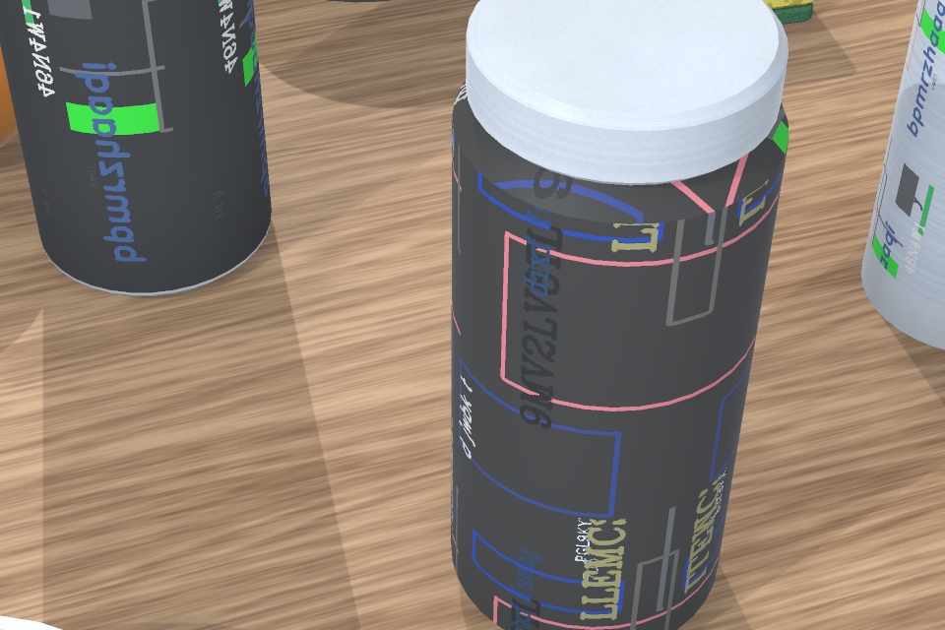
how far away is the jar near (606, 298) from the camera in this shot
Give it in meters. Number only. 0.307
how far away is point (155, 43) from the camera in this shot
Give it in meters. Number only. 0.416
how far away is point (297, 626) from the camera in this shot
Give it in meters. Number only. 0.390
how far away is point (157, 295) from the camera in this shot
Give it in meters. Number only. 0.473
